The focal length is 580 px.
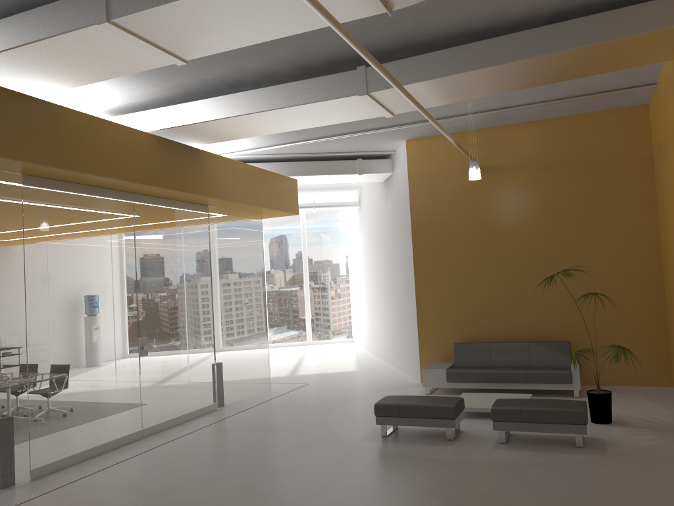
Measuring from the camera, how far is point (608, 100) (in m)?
9.07

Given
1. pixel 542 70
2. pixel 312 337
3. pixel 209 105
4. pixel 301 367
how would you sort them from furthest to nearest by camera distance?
pixel 312 337, pixel 301 367, pixel 209 105, pixel 542 70

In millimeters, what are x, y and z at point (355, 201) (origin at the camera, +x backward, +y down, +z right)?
(-16258, -1421, 522)

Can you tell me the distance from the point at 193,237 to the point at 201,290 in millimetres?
835

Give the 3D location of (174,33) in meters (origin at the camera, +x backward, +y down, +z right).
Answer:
(-4.97, -1.87, -1.38)

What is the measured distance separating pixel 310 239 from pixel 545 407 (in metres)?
12.8

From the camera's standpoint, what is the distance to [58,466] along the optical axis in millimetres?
6517

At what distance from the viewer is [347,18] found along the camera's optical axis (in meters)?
4.88

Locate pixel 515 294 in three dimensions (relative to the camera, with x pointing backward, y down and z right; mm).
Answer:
(-10069, 721, 3083)

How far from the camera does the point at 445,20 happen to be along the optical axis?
233 inches

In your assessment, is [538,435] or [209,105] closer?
[538,435]

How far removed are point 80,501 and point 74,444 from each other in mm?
1396

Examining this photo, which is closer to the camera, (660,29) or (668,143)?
(660,29)

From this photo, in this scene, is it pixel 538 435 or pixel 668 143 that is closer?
pixel 538 435

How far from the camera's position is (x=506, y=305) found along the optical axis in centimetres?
1013

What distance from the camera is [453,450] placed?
644 centimetres

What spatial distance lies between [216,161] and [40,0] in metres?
4.01

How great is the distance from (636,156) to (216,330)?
7.34 meters

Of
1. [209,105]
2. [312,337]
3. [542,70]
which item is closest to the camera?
[542,70]

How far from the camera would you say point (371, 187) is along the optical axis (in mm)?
14454

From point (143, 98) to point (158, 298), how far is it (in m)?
2.74

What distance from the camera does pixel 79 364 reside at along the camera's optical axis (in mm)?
6890

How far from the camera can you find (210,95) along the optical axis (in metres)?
7.78
